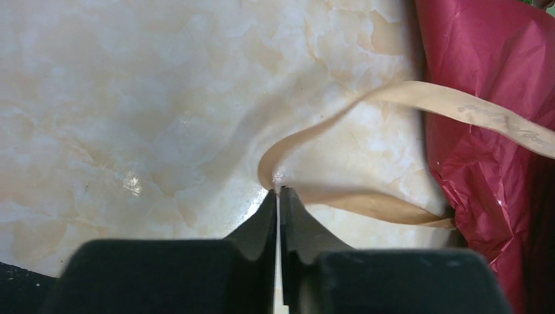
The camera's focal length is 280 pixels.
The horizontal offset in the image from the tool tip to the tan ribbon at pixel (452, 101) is 0.114 m right.
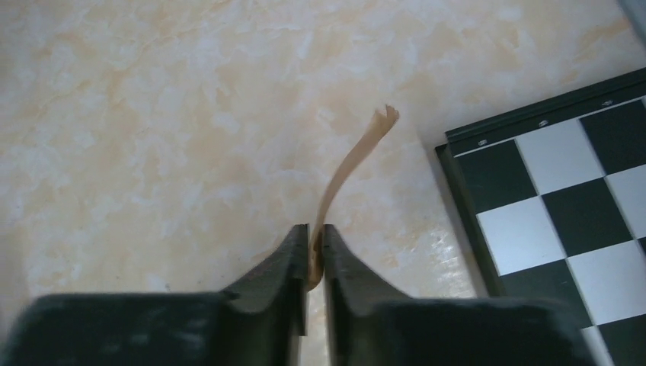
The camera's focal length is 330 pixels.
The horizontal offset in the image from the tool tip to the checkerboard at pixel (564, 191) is 0.138 m right.
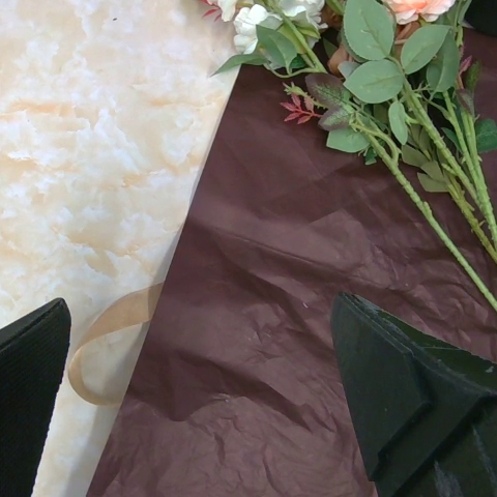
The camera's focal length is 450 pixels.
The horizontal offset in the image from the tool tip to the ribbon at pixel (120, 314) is 0.066 m left.
